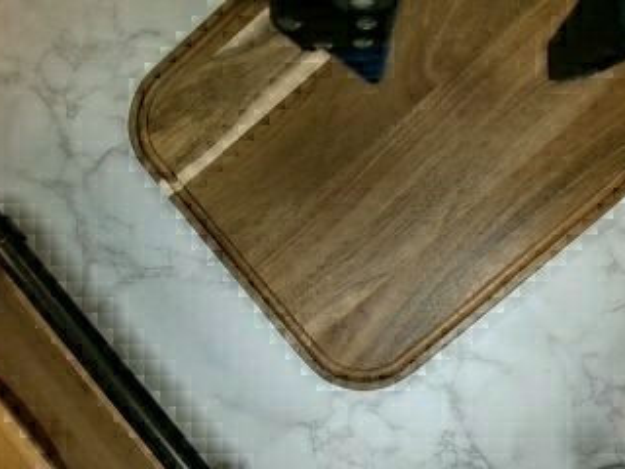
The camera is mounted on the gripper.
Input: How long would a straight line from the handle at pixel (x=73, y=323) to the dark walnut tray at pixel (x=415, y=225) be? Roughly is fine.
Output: They're about 25 centimetres apart.
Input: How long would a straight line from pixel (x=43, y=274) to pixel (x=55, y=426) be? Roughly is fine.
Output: They're about 10 centimetres apart.
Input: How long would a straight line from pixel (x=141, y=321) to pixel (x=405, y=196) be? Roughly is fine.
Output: They're about 23 centimetres apart.
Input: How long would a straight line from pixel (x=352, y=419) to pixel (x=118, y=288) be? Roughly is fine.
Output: They're about 21 centimetres apart.
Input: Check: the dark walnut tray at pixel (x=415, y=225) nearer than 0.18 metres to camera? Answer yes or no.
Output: no
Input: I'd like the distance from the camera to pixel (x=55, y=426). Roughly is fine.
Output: Looks like 40 centimetres.
